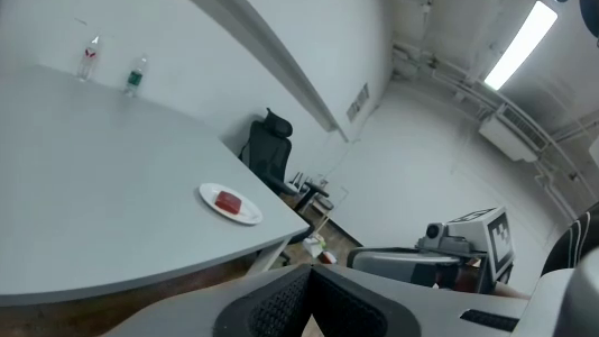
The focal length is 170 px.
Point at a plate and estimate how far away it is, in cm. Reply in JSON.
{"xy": [213, 193], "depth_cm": 39.8}
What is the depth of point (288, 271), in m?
0.094
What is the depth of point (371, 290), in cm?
7.0
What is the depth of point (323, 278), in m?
0.090
